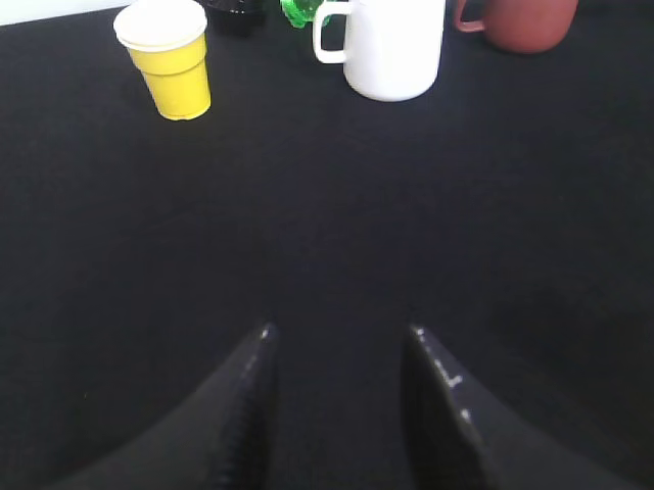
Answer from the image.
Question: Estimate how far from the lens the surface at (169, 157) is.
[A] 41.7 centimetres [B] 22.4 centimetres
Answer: [A]

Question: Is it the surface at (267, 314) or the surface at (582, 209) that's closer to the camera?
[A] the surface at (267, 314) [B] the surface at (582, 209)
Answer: [A]

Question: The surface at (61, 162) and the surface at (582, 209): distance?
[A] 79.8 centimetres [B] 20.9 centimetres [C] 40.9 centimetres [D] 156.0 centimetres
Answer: [C]

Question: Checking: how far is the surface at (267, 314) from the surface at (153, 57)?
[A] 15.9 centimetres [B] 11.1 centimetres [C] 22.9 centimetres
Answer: [C]

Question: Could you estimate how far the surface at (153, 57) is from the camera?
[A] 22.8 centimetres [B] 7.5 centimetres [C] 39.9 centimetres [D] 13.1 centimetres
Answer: [C]

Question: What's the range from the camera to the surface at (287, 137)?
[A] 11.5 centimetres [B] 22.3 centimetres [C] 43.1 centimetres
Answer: [C]

